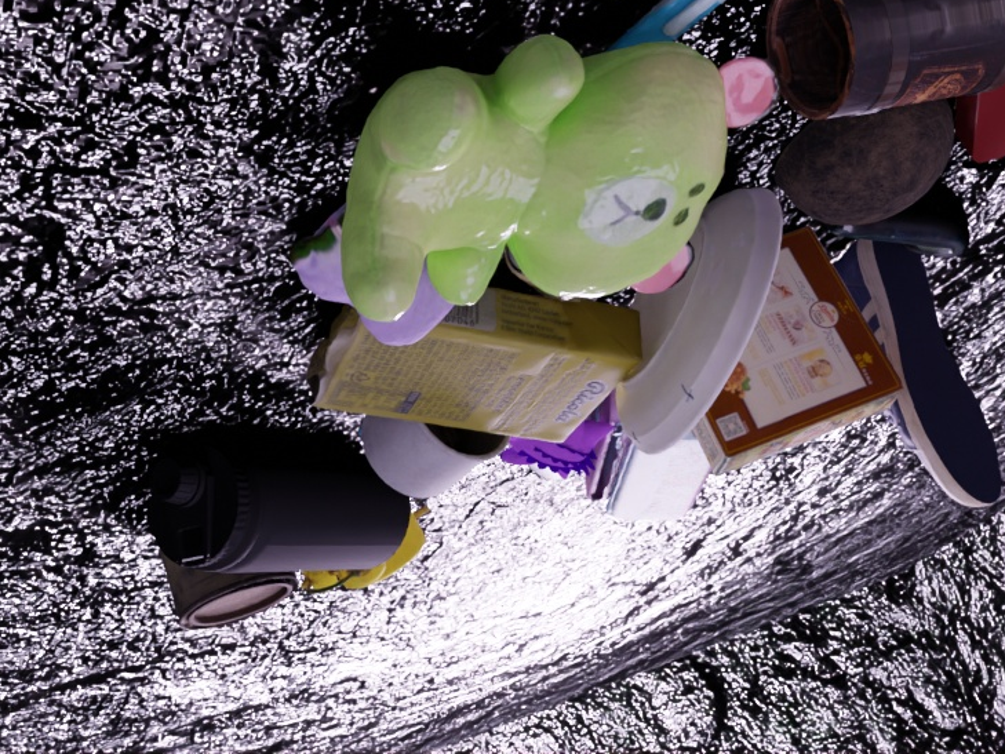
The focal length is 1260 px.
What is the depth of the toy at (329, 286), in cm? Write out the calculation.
Opposite edges: (312, 236), (428, 334)
Physical size ≈ 8.0 cm
Apparent size = √((428 − 312)² + (334 − 236)²) = 152 px
Distance from the camera = focal length × physical size / apparent size = 1260 × 8.0 / 152 = 66.3 cm
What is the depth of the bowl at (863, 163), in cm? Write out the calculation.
Opposite edges: (774, 173), (954, 143)
Physical size ≈ 11.9 cm
Apparent size = √((954 − 774)² + (173 − 143)²) = 182 px
Distance from the camera = focal length × physical size / apparent size = 1260 × 11.9 / 182 = 82.4 cm
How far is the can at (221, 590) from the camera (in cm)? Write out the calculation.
Opposite edges: (164, 566), (298, 585)
Physical size ≈ 10.0 cm
Apparent size = √((298 − 164)² + (585 − 566)²) = 135 px
Distance from the camera = focal length × physical size / apparent size = 1260 × 10.0 / 135 = 93.3 cm
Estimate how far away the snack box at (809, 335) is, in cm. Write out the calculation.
Opposite edges: (695, 432), (885, 354)
Physical size ≈ 14.7 cm
Apparent size = √((885 − 695)² + (432 − 354)²) = 205 px
Distance from the camera = focal length × physical size / apparent size = 1260 × 14.7 / 205 = 90.4 cm
